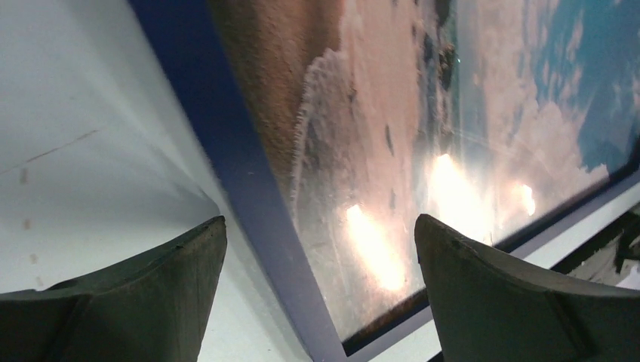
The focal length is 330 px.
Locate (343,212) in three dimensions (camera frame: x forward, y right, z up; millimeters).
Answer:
(180, 11, -17)

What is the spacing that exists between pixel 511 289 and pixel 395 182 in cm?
11.6

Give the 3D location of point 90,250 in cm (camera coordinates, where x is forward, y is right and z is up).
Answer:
(13.3, -9.6, -2.9)

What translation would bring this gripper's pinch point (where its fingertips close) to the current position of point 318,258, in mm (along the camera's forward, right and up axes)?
(36, -1, -25)

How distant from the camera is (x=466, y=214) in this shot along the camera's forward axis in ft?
0.750

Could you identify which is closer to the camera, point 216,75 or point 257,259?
point 216,75

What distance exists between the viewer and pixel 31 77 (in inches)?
4.01

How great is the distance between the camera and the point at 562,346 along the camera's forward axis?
0.060m

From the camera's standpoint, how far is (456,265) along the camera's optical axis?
0.338ft

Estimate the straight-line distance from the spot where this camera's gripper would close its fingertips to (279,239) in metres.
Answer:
0.029

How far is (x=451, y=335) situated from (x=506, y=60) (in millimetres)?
153

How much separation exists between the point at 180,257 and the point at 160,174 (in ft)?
0.146

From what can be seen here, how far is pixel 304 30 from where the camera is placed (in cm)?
12.8

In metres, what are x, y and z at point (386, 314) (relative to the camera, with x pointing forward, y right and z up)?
(0.233, 0.046, -0.096)

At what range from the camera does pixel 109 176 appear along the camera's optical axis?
0.124 metres

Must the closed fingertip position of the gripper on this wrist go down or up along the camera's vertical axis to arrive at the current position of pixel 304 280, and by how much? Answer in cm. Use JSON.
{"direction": "down", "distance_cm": 3.8}

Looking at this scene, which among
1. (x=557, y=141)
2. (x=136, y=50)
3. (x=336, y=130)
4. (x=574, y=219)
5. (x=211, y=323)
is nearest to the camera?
(x=136, y=50)

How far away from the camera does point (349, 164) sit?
0.551 feet

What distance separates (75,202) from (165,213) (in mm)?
32

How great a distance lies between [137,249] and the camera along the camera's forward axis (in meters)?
0.141

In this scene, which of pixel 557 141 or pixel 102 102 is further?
pixel 557 141

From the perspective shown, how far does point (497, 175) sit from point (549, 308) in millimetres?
186

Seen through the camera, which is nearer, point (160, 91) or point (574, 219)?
point (160, 91)

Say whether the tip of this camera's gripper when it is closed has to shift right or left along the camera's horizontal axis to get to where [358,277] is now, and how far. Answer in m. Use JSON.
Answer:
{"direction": "right", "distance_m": 0.025}

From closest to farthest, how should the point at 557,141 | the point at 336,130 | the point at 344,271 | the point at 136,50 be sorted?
the point at 136,50 → the point at 336,130 → the point at 344,271 → the point at 557,141

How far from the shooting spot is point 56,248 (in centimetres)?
12.7

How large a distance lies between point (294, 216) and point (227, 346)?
9.2cm
